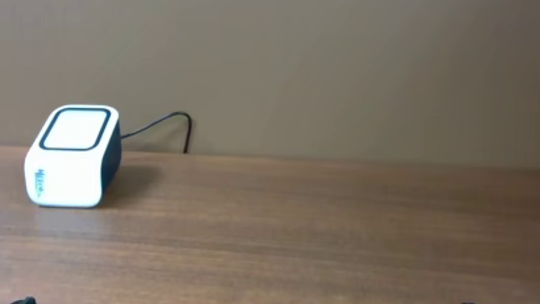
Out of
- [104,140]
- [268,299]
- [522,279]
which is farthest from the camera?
[104,140]

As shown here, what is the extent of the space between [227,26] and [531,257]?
43.6 cm

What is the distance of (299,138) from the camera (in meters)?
0.63

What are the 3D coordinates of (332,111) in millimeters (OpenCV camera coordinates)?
(87, -57, 608)

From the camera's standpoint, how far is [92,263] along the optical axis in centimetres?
39.0

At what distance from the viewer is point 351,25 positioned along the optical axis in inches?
22.09

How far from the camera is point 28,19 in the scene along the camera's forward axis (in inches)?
22.22

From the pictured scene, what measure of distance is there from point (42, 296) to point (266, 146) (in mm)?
365

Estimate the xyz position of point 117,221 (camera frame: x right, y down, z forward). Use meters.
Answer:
(-0.167, 0.077, 0.458)

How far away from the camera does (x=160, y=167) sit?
0.58 meters

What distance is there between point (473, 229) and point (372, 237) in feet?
0.39

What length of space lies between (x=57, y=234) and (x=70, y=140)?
11.5cm

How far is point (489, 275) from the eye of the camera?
40.4 centimetres

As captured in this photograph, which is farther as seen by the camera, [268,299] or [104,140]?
[104,140]

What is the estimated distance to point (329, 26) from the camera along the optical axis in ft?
1.84

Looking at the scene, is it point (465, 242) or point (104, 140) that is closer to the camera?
point (465, 242)

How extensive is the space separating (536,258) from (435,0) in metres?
0.32

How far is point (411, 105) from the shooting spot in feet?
1.98

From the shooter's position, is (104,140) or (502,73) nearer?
(104,140)

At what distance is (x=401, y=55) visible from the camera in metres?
0.57

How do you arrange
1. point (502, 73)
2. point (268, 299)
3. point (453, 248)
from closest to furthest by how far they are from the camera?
1. point (268, 299)
2. point (453, 248)
3. point (502, 73)

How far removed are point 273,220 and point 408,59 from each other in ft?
0.94

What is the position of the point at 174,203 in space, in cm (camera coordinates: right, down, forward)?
(-11.4, 6.1, 49.9)
